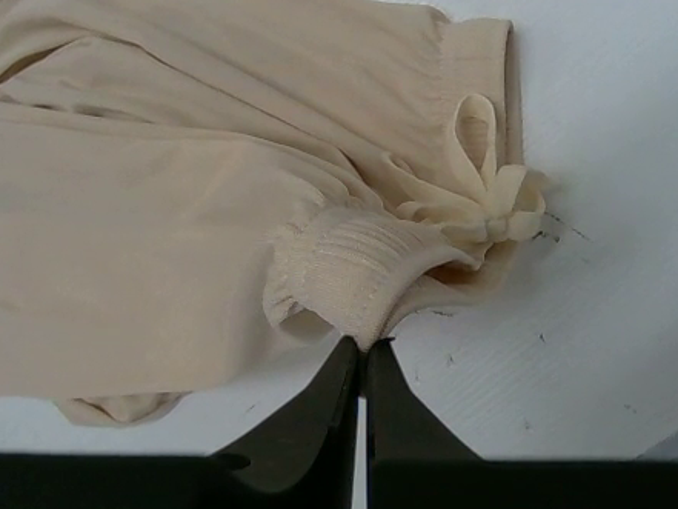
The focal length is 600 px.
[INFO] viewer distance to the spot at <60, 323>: 15 inches.
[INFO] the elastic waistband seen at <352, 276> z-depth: 6 inches.
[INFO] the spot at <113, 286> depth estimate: 15 inches.
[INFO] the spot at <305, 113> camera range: 13 inches.
